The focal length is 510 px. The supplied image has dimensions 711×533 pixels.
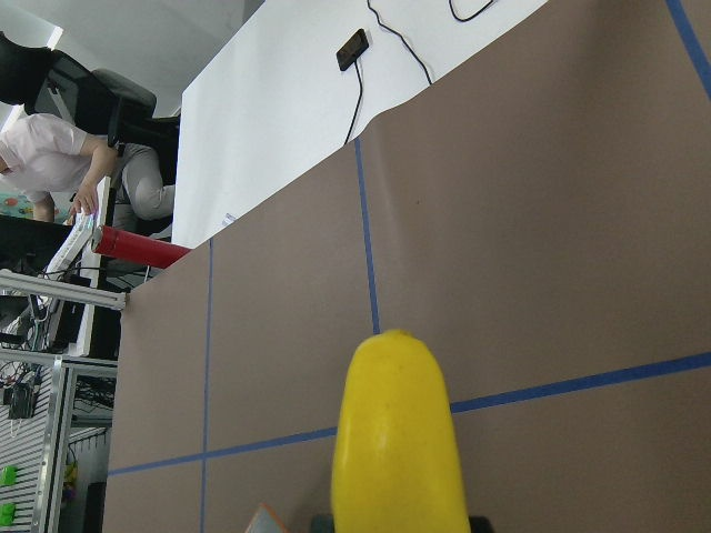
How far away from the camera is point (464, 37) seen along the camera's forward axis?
787 mm

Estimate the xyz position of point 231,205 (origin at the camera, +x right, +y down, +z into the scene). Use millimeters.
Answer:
(-289, -137, 1192)

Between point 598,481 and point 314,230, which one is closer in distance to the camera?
point 598,481

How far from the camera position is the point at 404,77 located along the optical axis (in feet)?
2.833

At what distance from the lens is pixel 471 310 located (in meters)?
0.542

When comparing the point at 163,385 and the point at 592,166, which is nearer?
the point at 592,166

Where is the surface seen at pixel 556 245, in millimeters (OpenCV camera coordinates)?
(191, -18, 490)

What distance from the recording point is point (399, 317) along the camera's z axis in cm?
61.0

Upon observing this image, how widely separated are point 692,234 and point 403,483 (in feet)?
1.249

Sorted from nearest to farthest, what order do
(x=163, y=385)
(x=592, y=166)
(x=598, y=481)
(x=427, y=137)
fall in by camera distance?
1. (x=598, y=481)
2. (x=592, y=166)
3. (x=427, y=137)
4. (x=163, y=385)

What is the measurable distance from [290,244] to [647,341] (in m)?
0.523

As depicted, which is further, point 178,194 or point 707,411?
point 178,194

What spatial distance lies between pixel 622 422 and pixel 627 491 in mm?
52

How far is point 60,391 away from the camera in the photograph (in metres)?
1.631

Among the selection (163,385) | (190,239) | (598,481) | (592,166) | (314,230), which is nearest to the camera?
(598,481)

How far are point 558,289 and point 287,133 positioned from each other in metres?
0.756

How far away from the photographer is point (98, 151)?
211.5 centimetres

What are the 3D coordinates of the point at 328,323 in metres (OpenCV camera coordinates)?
(-0.037, 0.080, 0.698)

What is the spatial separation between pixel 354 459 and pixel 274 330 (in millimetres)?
650

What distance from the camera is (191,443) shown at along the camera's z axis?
87.7cm

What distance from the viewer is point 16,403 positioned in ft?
5.672

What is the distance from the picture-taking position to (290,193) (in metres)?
0.835

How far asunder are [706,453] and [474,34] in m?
0.634
